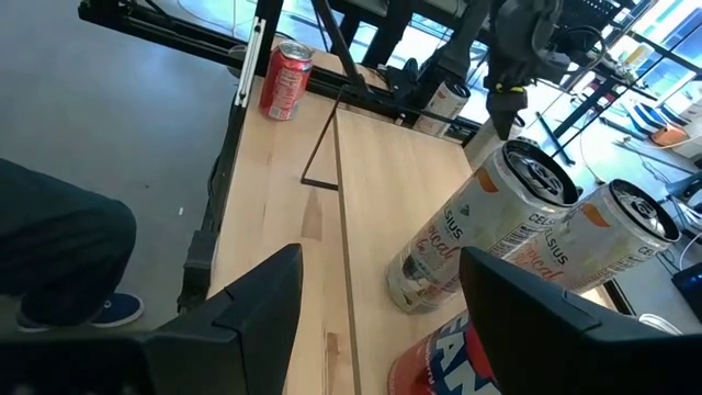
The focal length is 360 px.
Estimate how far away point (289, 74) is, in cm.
54.9
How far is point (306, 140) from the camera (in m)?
0.616
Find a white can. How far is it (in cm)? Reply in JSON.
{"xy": [450, 99], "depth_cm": 62.6}
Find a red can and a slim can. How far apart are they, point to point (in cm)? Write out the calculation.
Red can: pixel (291, 56), depth ~ 53.9 cm
Slim can: pixel (518, 195), depth ~ 20.0 cm
Difference in the image plane ~ 28.6 cm
Depth difference = 53.9 - 20.0 = 33.9 cm
Total distance = sqrt(difference in the image plane**2 + depth difference**2) = sqrt(28.6**2 + 33.9**2) = 44.4 cm
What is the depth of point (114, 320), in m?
1.031
